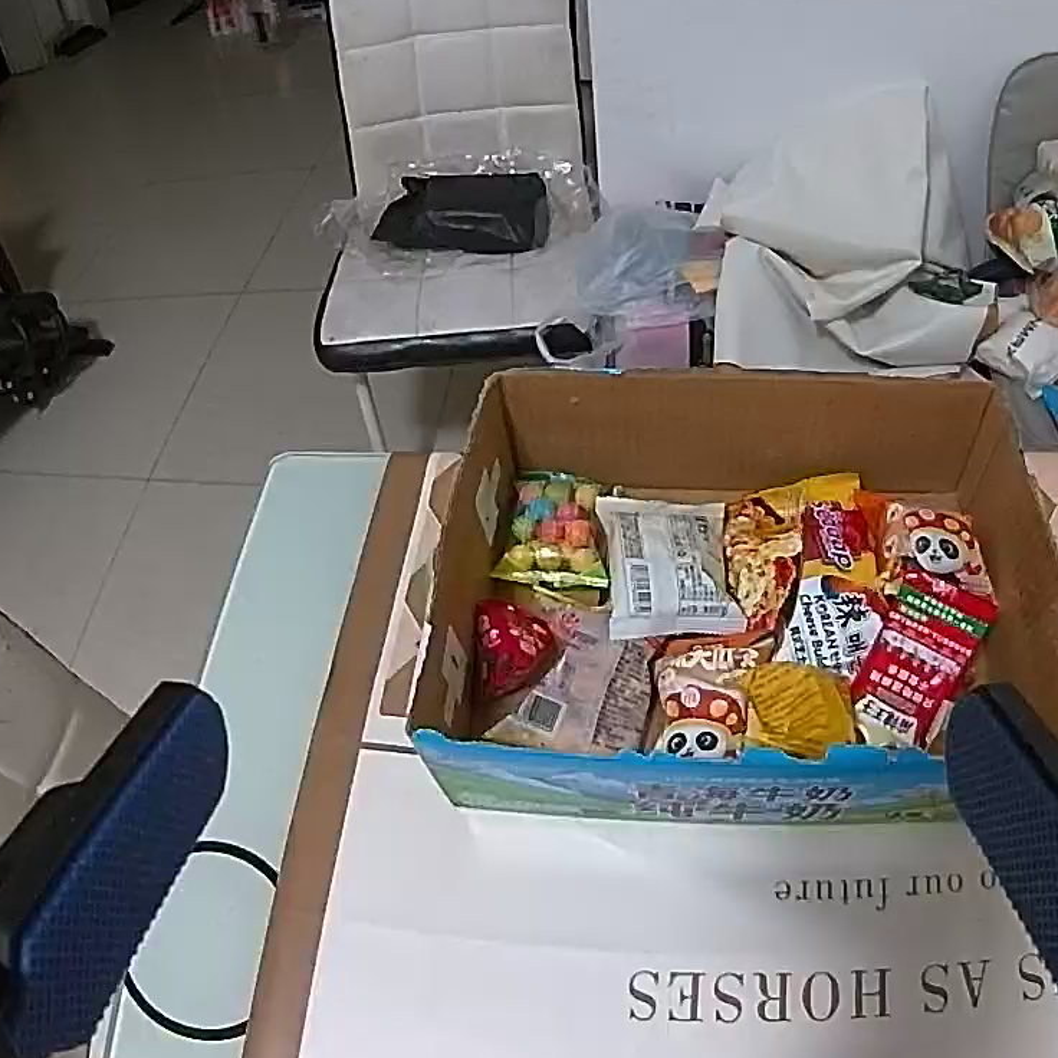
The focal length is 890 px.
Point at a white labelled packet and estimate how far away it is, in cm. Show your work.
Position in the image: (670, 569)
Edge pixels: (610, 572), (720, 560)
Span in the image = √((720 - 610)² + (572 - 560)²) = 111 px
True span ≈ 6.7 cm
Depth = focal length · true span / span in the image = 890 · 6.7 / 111 = 53.7 cm
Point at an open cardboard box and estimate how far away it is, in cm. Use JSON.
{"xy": [1044, 548], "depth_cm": 44.6}
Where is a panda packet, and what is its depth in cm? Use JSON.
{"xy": [936, 569], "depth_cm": 49.8}
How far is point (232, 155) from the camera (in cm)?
249.2
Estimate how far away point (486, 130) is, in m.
1.400
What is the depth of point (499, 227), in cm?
131.7
